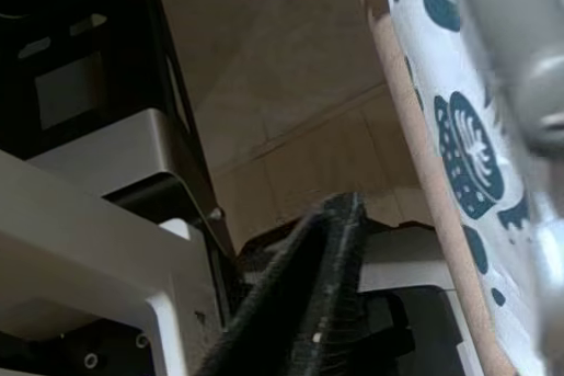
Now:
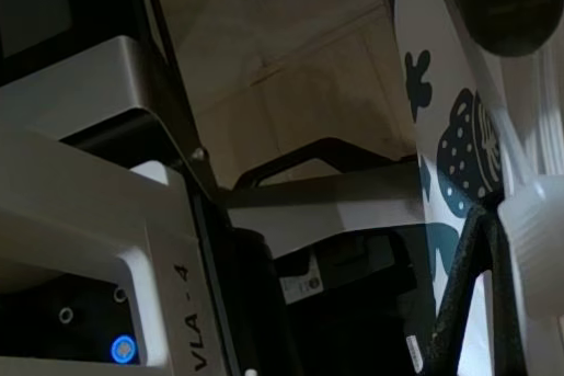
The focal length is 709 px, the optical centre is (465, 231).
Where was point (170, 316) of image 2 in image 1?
[189, 355]
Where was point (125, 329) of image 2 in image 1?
[144, 372]
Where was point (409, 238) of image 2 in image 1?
[407, 300]
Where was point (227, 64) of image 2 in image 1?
[234, 138]
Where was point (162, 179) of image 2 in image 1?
[185, 234]
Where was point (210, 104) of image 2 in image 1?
[217, 177]
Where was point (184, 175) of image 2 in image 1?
[203, 232]
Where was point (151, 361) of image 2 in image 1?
out of view
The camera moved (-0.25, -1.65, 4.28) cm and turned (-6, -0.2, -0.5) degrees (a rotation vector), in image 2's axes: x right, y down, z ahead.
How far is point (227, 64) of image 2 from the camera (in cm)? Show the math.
In image 1: (234, 138)
Lens distortion: small
Without the rotation = (234, 138) rotated by (6, 0.2, 0.5) degrees = (233, 59)
Disparity in x = 233 - 227 = 6 px, too small to triangulate
Depth by eye ~ 128.6 cm
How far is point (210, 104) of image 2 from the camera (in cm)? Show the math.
In image 1: (217, 177)
Lens distortion: small
Without the rotation = (217, 177) rotated by (6, 0.2, 0.5) degrees = (217, 99)
Disparity in x = 217 - 210 = 7 px, too small to triangulate
Depth by eye ~ 128.1 cm
